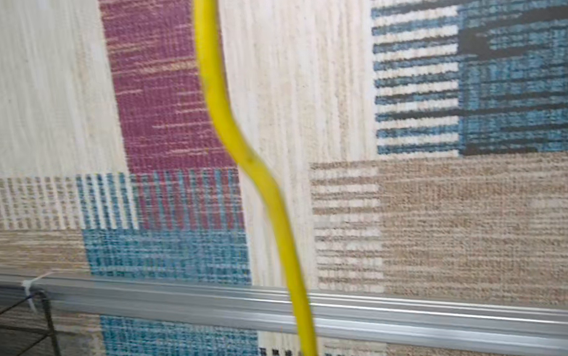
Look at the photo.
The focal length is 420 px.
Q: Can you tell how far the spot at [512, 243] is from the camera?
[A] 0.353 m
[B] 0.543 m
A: A
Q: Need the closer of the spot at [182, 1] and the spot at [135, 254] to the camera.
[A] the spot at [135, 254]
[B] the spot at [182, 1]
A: B
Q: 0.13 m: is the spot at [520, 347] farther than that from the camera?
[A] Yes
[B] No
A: A
